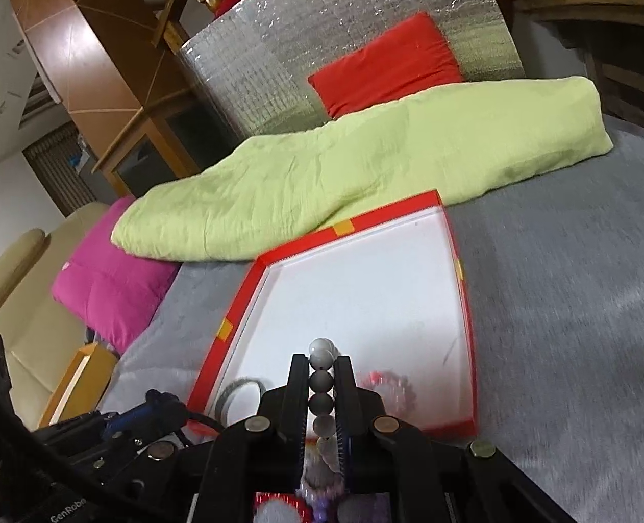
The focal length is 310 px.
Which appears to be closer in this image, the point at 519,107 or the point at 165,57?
the point at 519,107

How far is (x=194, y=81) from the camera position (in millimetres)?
923

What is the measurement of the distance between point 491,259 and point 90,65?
4.242ft

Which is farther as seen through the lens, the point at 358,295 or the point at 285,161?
the point at 285,161

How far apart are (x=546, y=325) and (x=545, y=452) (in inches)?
3.78

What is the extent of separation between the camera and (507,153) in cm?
30.7

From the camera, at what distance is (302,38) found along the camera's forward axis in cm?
77.2

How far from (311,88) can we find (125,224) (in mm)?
677

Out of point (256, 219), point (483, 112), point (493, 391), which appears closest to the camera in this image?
point (493, 391)

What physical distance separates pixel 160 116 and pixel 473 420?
3.603ft

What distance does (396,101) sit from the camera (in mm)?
664

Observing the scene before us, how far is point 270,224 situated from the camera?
1.507 feet

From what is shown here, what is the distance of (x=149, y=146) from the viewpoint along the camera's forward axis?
905 millimetres

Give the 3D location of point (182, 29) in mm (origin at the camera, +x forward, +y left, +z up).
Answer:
(861, 515, 890)

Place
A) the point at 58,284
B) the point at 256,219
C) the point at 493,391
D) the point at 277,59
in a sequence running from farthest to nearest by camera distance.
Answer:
the point at 277,59 > the point at 58,284 > the point at 256,219 > the point at 493,391

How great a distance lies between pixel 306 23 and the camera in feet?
2.42

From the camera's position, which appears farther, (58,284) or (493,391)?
(58,284)

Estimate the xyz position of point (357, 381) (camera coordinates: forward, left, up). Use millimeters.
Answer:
(233, -29, -94)

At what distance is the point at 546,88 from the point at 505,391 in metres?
0.37

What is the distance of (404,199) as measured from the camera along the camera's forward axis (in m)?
0.35

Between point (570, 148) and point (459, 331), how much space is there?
280 millimetres

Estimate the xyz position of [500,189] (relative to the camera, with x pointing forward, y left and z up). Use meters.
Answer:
(0.331, -0.216, 0.090)

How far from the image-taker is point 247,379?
0.959ft
